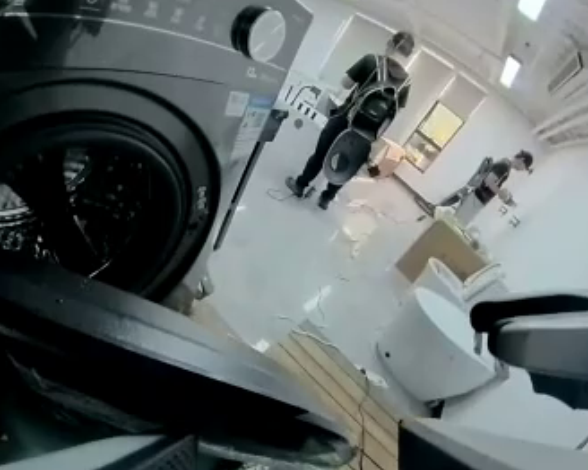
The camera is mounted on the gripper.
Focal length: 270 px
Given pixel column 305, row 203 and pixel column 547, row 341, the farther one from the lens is pixel column 305, row 203.
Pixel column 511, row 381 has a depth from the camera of 1.0 meters.
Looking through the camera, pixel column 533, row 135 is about 3.9 meters away.
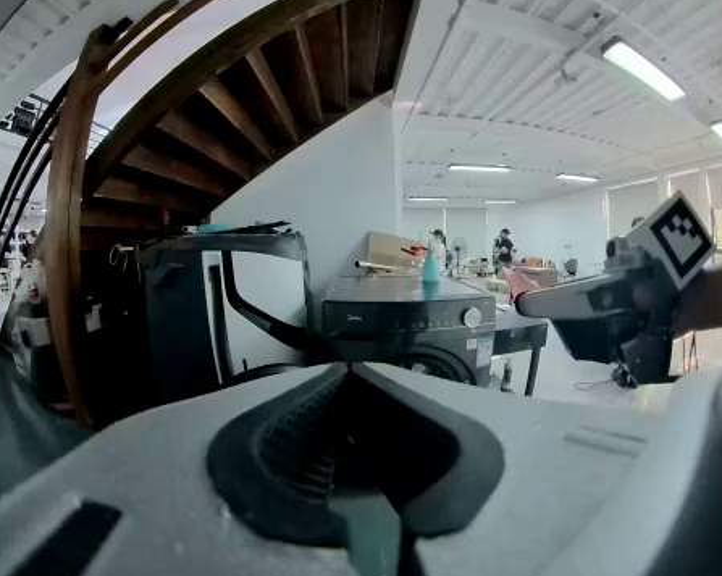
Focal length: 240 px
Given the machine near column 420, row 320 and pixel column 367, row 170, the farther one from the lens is pixel column 367, row 170.
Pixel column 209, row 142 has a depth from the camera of 1.2 meters.
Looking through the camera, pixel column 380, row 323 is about 0.8 meters away.
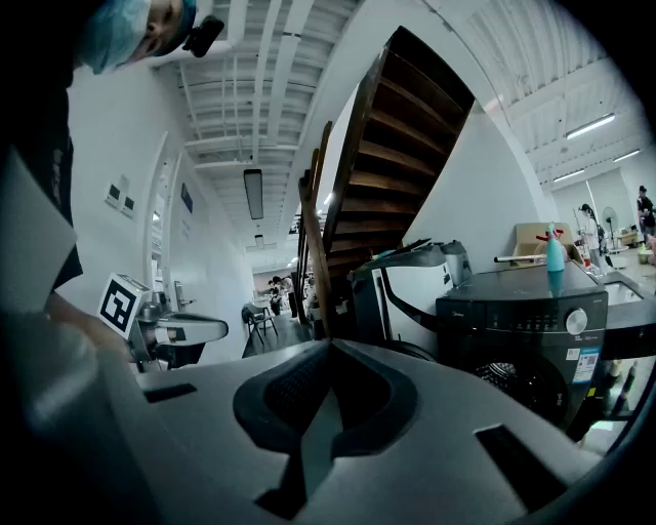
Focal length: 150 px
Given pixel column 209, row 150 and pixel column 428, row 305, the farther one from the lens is pixel column 209, row 150.
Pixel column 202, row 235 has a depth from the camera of 1.4 meters.
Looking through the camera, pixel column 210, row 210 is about 1.7 meters away.
